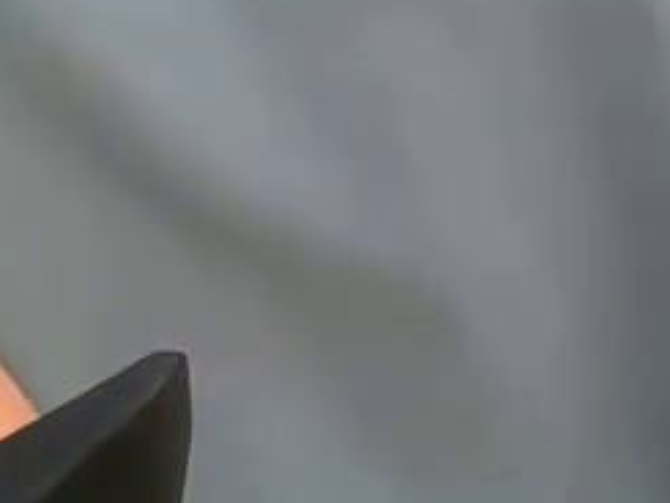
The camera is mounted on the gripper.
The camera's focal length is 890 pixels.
| the spot at column 192, row 91 depth estimate | 25.9 centimetres. |
| depth at the spot at column 266, row 110 | 25.3 centimetres. |
| camera distance the spot at column 283, row 127 minus the spot at column 638, row 132 | 3.7 centimetres. |
| the spot at column 362, row 310 distance from lens | 24.0 centimetres. |
| the spot at column 310, row 498 camera distance | 24.7 centimetres. |
